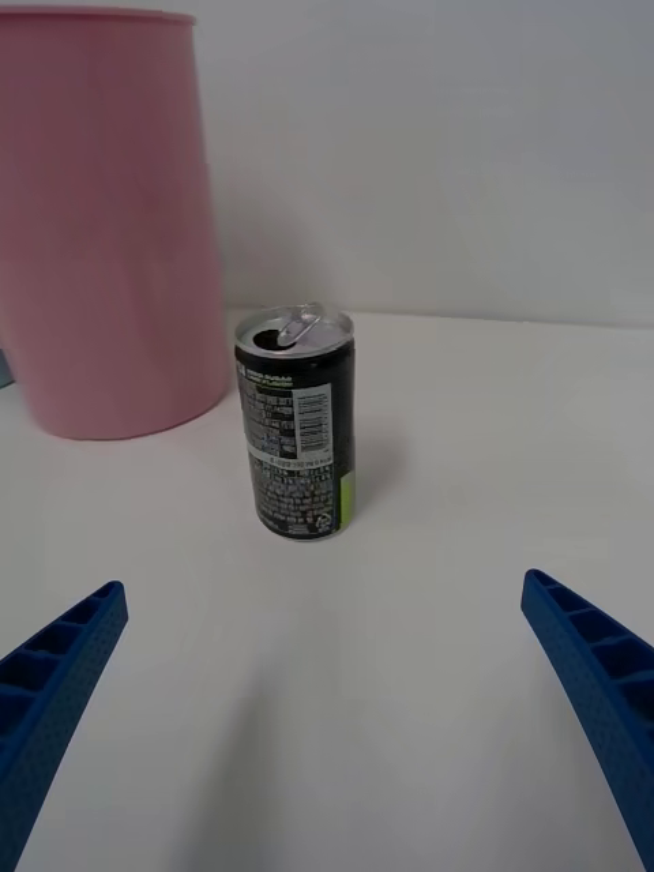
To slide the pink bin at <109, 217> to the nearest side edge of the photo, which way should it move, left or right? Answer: left
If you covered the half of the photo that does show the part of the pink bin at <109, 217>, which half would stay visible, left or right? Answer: right
